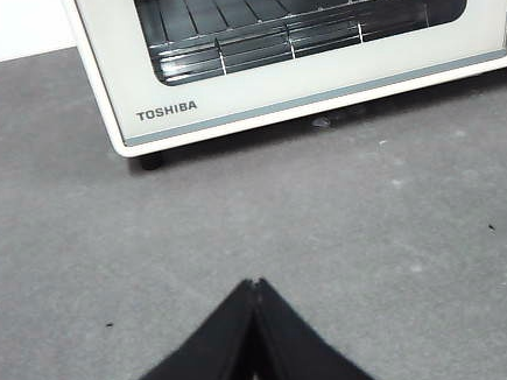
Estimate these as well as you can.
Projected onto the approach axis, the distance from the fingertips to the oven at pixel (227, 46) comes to 256 millimetres.
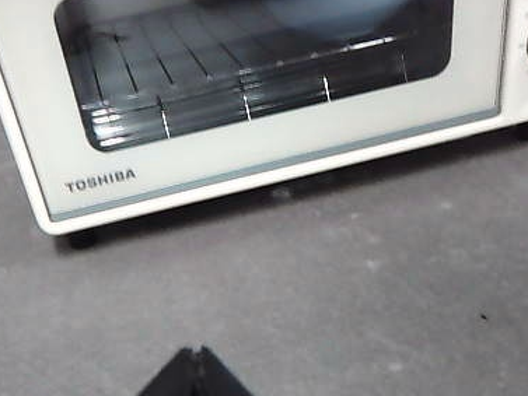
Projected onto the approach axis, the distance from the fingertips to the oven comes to 276 millimetres.
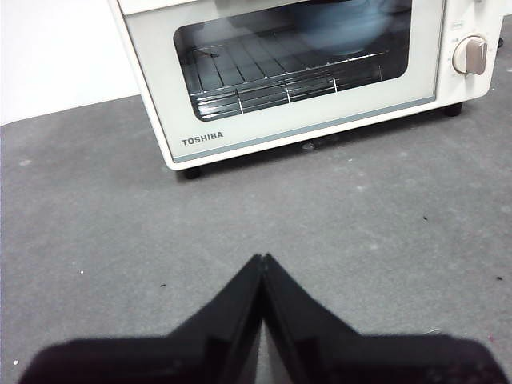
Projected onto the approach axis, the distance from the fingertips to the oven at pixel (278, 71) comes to 259 millimetres.
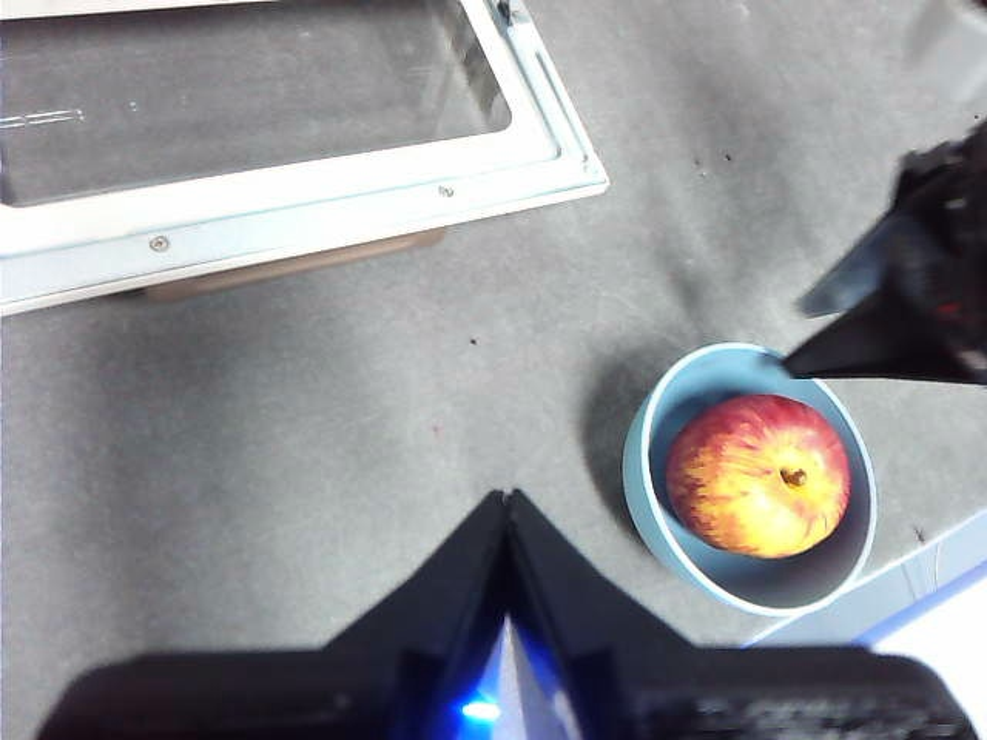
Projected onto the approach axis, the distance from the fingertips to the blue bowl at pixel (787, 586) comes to 161 millimetres.
